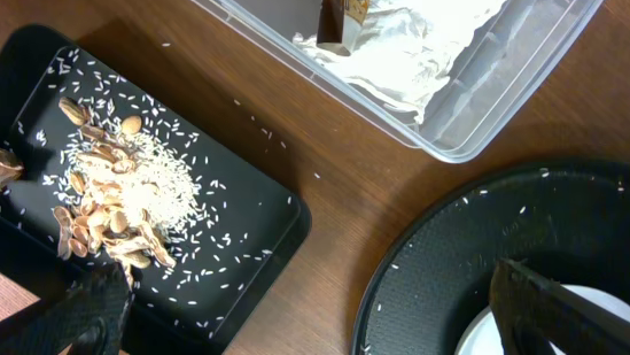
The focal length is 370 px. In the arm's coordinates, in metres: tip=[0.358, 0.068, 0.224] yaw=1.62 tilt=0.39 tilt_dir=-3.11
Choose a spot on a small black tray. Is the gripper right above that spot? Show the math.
Small black tray: pixel (2, 226)
Where the gripper would land: (310, 168)
Offset right in the picture ≈ -0.273 m
Offset up in the picture ≈ -0.055 m
Picture right, in the arm's axes = (cos(yaw), sin(yaw)) = (cos(1.62), sin(1.62)) = (-0.049, 0.999)
Picture up, in the arm's axes = (-sin(yaw), cos(yaw)) = (-0.999, -0.049)
Move = offset right × picture right + offset up × picture up = -0.273 × (-0.049, 0.999) + (-0.055) × (-0.999, -0.049) = (0.068, -0.270) m
Goal = tip + move = (0.358, 0.068) + (0.068, -0.270) = (0.426, -0.202) m
Length of the move = √(0.068² + (-0.270)²) = 0.278 m
Lined up (within 0.02 m)? 0.278 ≥ 0.02, so no
